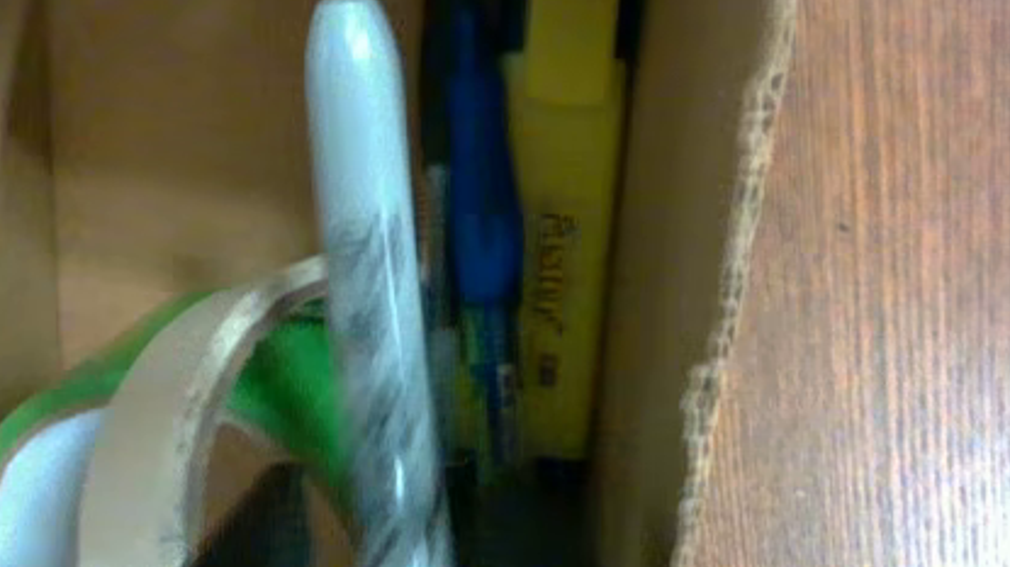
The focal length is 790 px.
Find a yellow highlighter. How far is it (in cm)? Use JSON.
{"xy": [565, 74], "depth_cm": 13.9}
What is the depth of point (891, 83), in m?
0.151
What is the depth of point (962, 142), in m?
0.152
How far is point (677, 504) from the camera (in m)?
0.074
